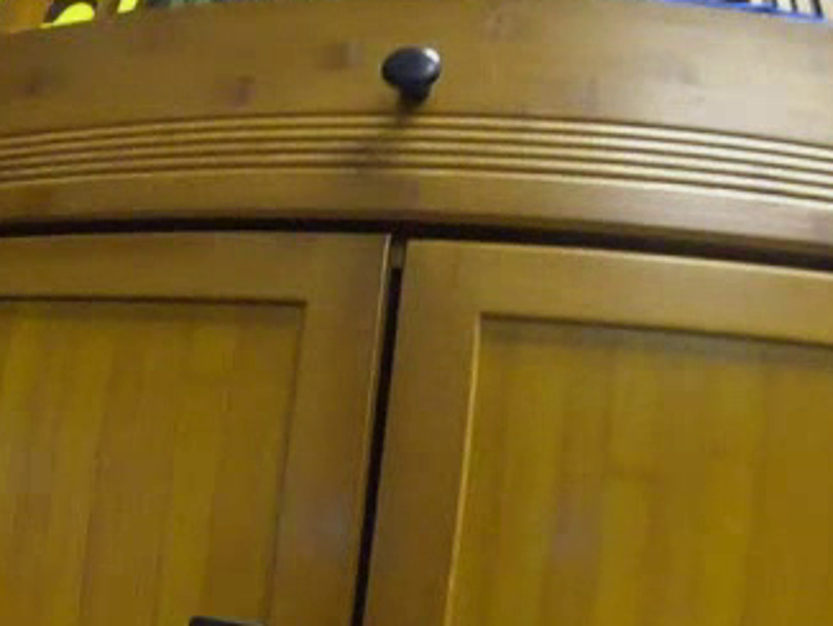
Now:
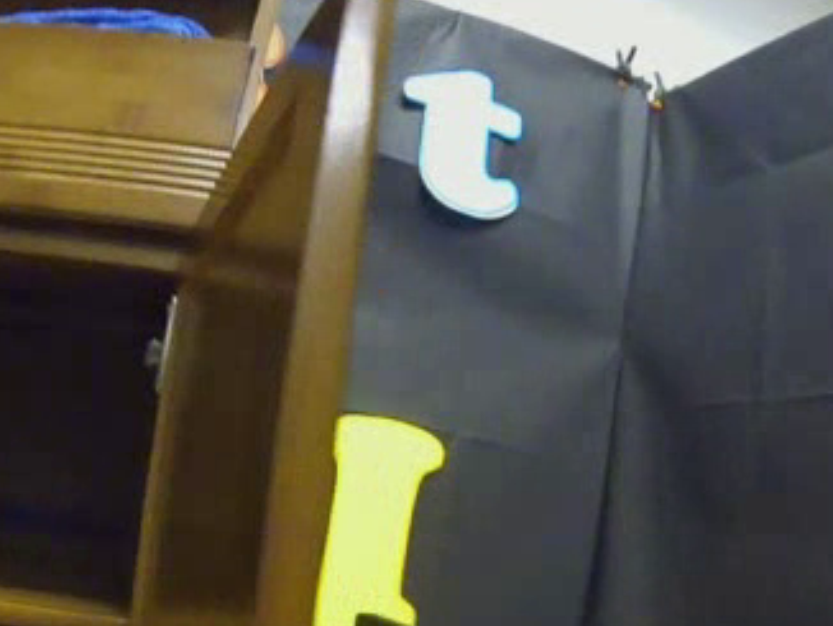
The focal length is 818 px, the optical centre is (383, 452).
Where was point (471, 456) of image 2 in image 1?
out of view
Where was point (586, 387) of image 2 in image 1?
out of view
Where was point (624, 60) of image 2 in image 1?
out of view
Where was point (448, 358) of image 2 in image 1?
out of view
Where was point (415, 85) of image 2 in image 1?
out of view
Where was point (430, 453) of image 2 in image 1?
out of view
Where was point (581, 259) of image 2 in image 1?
out of view
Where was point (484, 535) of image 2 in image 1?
out of view
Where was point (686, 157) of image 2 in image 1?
out of view
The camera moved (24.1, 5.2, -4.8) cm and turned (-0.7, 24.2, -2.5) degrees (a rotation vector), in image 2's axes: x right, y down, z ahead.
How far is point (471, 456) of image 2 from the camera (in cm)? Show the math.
In image 1: out of view, so can't triangulate
Depth by eye ≈ 108.7 cm
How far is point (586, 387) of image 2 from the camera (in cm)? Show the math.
In image 1: out of view, so can't triangulate
Depth by eye ≈ 115.4 cm
